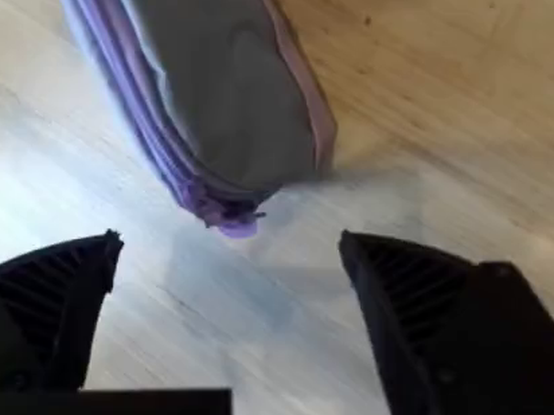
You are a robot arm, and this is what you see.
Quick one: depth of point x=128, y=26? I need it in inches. Roughly 6.3 inches from the viewpoint.
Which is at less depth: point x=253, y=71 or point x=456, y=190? Point x=253, y=71 is in front.
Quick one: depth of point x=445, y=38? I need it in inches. Roughly 9.5 inches.
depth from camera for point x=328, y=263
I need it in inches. That's 10.3 inches.
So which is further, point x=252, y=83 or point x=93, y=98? Point x=93, y=98, by depth.
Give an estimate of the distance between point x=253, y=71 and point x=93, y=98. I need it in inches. I get 4.9 inches.
